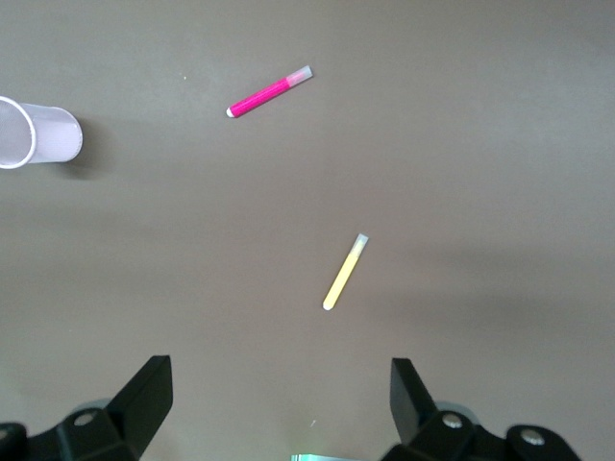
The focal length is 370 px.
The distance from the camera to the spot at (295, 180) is 549 mm.
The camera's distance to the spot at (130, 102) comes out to 540 mm.
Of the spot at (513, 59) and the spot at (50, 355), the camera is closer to the spot at (513, 59).
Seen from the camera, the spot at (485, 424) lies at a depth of 609 mm.
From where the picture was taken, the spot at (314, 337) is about 597 mm away.
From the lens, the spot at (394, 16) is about 495 mm away.
